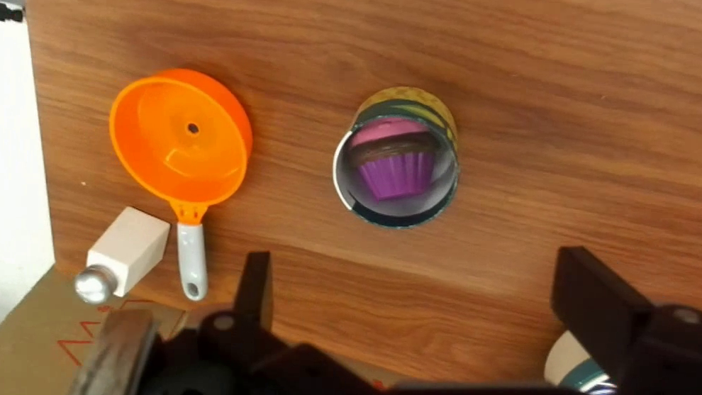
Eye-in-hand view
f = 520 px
Q: Answer this for the image: the surface at column 177, row 347 closer to the camera than the purple fluted cupcake at column 396, row 176?
A: yep
Q: Less than 48 cm between the lens and the surface at column 344, row 271?
A: yep
Q: Depth reading at the surface at column 583, row 332 (centimetres)?
A: roughly 15 cm
Q: Which is farther out, the surface at column 418, row 51 or the surface at column 315, row 230?
A: the surface at column 315, row 230
Q: Estimate how far from the lens the surface at column 29, row 328 is. In centimetres, please.
A: roughly 41 cm
